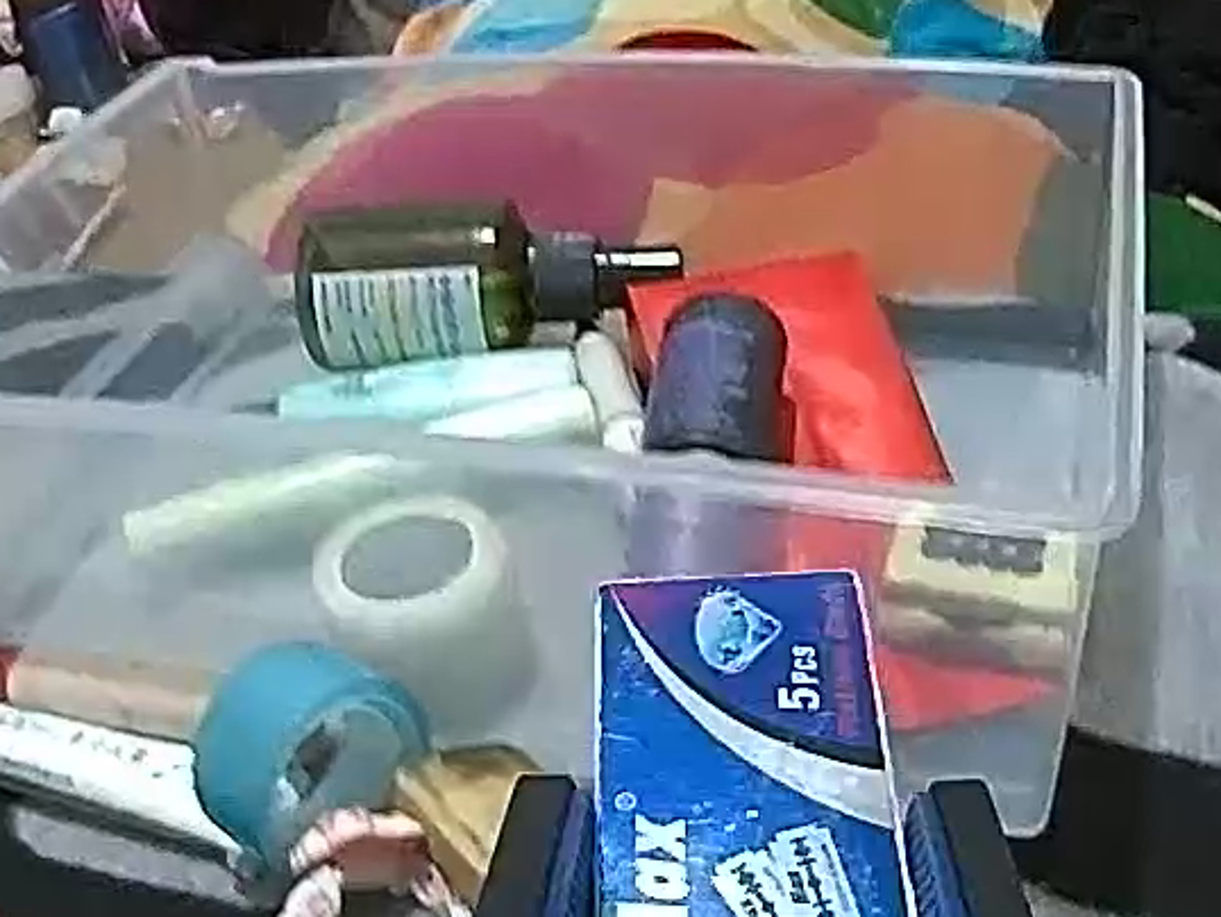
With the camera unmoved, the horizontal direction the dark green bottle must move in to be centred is right.
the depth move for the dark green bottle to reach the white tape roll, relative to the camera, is closer
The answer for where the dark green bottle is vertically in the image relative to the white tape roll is up.
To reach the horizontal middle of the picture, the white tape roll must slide right.
